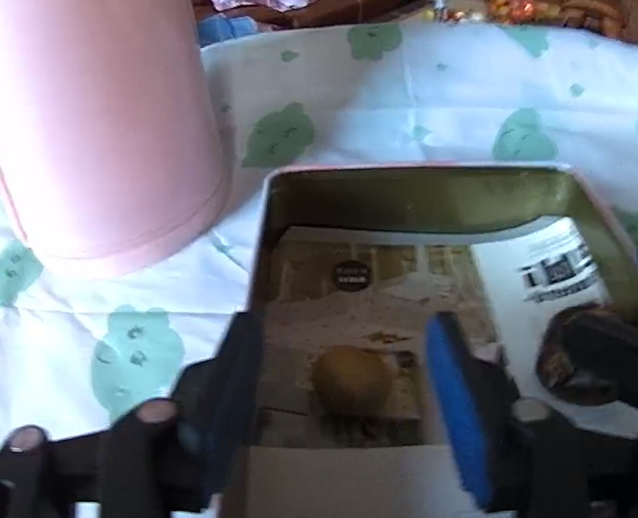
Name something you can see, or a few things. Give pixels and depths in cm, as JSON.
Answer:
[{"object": "counter", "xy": [430, 88], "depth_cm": 31.4}]

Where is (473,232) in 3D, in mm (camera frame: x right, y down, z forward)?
(81, -13, 228)

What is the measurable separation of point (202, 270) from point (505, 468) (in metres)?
0.188

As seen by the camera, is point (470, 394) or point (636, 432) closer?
point (470, 394)

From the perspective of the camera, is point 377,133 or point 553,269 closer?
point 553,269

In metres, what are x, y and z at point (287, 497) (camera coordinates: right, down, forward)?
(-0.011, 0.081, 0.138)

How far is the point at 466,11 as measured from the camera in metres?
1.766

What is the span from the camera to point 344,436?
0.154 meters

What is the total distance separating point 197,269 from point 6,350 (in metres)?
0.113

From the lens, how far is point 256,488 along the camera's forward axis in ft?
0.463

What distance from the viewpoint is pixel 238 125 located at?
0.316m

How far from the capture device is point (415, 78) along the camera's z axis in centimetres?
31.6

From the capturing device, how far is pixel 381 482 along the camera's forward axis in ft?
0.462

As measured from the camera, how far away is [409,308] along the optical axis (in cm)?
19.7

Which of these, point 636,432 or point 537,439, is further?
point 636,432

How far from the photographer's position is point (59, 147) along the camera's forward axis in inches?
7.28

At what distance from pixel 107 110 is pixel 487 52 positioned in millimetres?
285

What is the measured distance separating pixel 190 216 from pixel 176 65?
3.18 inches
